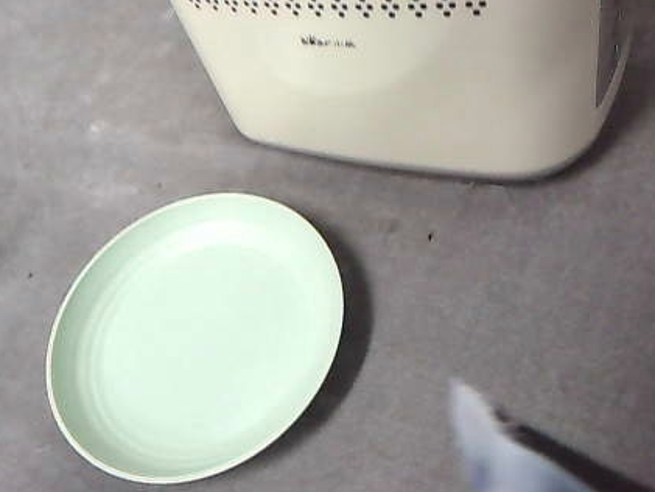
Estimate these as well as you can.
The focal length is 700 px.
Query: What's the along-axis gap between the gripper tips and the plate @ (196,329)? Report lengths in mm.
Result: About 292 mm, forward only.
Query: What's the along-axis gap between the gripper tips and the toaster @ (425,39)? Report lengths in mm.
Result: About 246 mm, forward only.
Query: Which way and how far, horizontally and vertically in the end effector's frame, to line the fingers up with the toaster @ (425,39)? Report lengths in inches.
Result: To center the toaster @ (425,39) on the tool axis, the gripper moves 3.8 in to the right and 2.3 in up.
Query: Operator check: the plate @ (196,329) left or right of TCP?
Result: My answer: left.
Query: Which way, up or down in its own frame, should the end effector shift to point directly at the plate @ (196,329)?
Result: For pointing at the plate @ (196,329), the required vertical shift in the gripper's frame is down.
